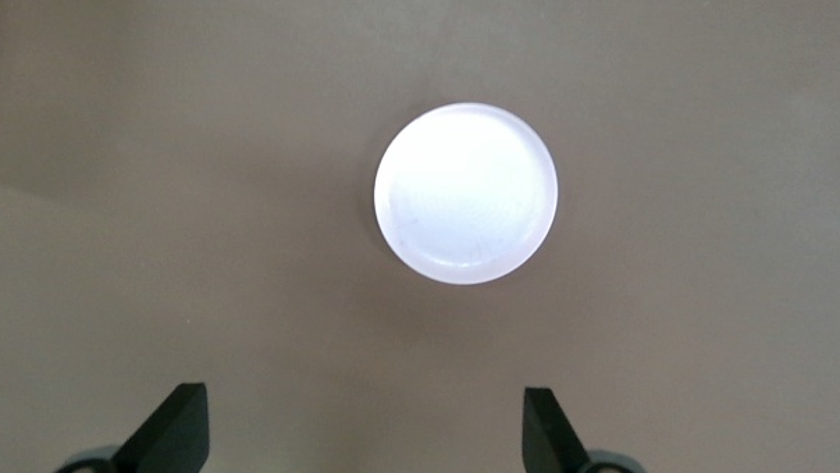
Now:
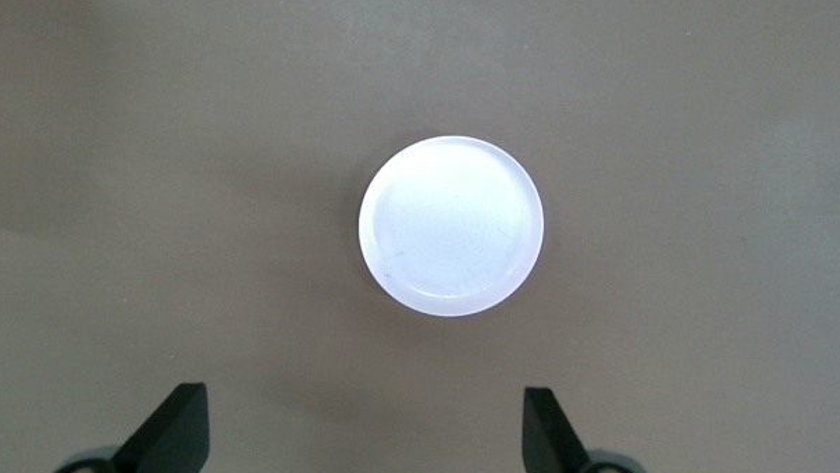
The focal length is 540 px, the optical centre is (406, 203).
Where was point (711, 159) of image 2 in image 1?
[725, 131]
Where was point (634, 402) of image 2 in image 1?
[643, 373]
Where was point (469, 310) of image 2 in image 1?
[481, 279]
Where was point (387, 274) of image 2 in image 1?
[401, 242]
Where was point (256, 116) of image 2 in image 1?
[274, 82]
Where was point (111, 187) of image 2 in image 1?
[130, 151]
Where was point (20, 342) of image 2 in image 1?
[39, 305]
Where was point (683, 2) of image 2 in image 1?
out of view
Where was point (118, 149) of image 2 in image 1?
[137, 114]
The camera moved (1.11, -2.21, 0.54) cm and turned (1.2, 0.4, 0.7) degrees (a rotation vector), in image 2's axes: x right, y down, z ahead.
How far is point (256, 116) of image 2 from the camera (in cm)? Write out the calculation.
Same point in image 1: (274, 82)
Lens distortion: small
Without the rotation = (274, 82) rotated by (-1.2, -0.4, -0.7) degrees = (269, 95)
Shift in y = 95 - 116 = -21 px
Pixels from centre = 95 - 203 = -108 px
Depth = (focal length · move down - pixels from centre · move ahead) / shift = (540 · (-2.21) - (-108) · 0.54) / (-21) = (-1193.4 - (-58.32)) / (-21) = -1135.08 / (-21) = 54.1 cm
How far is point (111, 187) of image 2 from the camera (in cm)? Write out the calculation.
Same point in image 1: (130, 151)
Lens distortion: small
Without the rotation = (130, 151) rotated by (-1.2, -0.4, -0.7) degrees = (125, 166)
Shift in y = 166 - 187 = -21 px
Pixels from centre = 166 - 203 = -37 px
Depth = (focal length · move down - pixels from centre · move ahead) / shift = (540 · (-2.21) - (-37) · 0.54) / (-21) = (-1193.4 - (-19.98)) / (-21) = -1173.42 / (-21) = 55.9 cm
